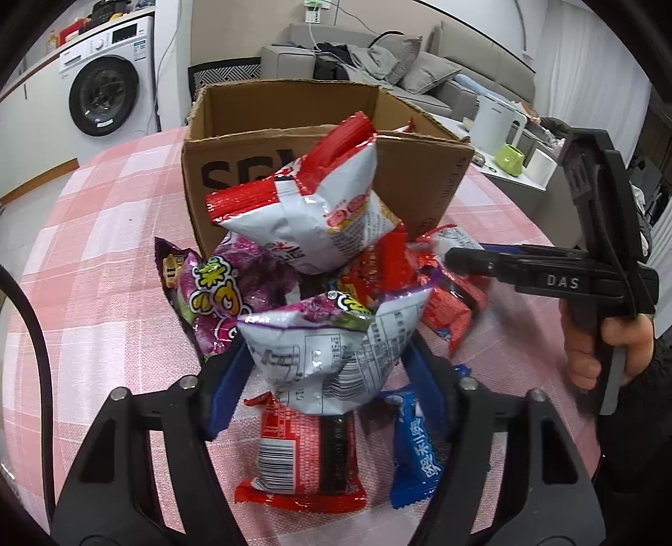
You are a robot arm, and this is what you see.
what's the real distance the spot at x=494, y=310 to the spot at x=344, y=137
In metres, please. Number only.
0.238
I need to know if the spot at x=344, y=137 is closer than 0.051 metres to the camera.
No.
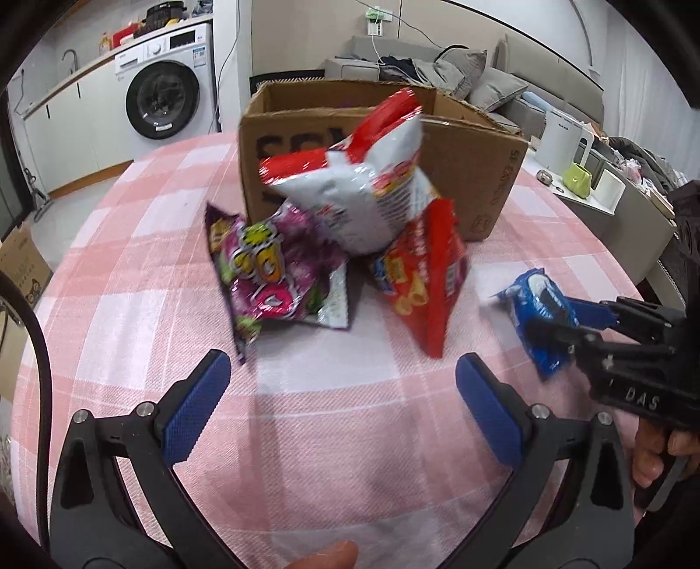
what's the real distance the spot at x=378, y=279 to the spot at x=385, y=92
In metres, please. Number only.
0.227
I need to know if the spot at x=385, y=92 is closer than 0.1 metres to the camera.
No.
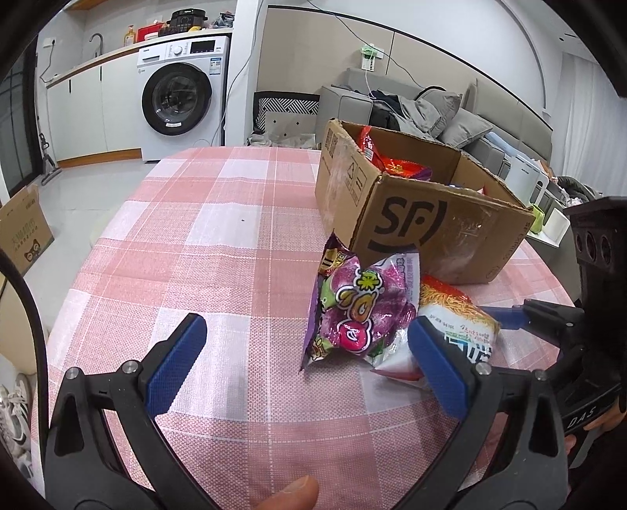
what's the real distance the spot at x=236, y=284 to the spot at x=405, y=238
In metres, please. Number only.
0.167
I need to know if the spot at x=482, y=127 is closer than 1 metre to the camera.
No.
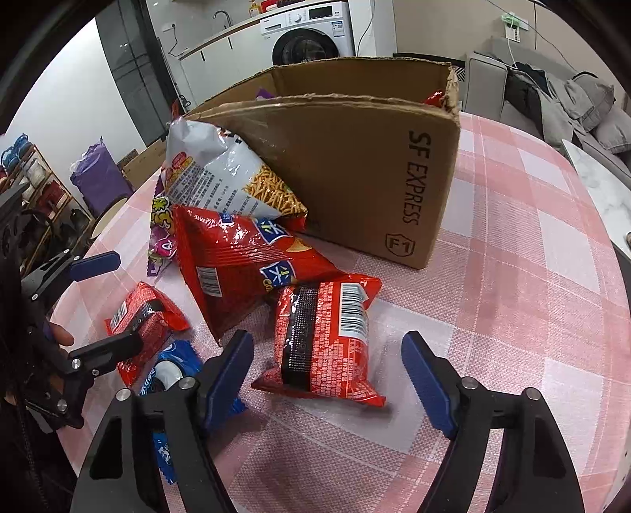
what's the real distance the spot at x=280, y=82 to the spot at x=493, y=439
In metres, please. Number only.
0.381
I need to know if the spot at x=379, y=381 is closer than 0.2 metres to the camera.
Yes.
